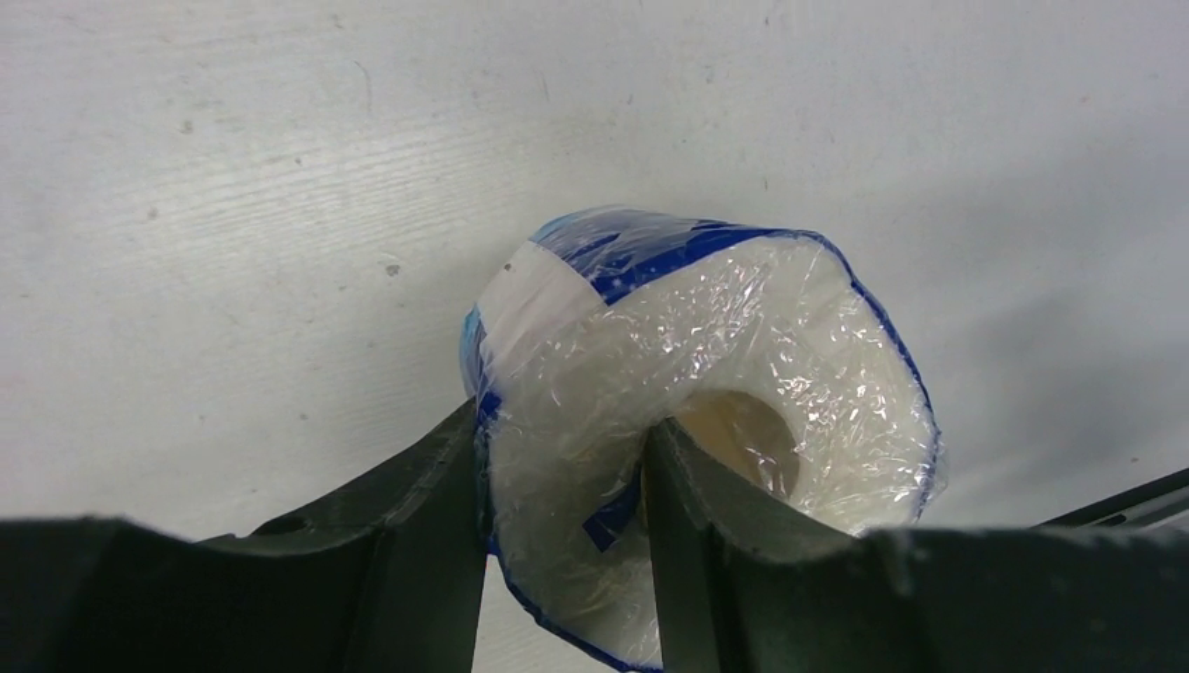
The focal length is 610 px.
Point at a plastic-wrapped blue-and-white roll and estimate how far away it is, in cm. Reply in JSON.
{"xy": [654, 316], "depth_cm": 12.2}
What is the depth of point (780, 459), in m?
0.137
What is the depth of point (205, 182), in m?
0.222
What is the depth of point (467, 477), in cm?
10.6
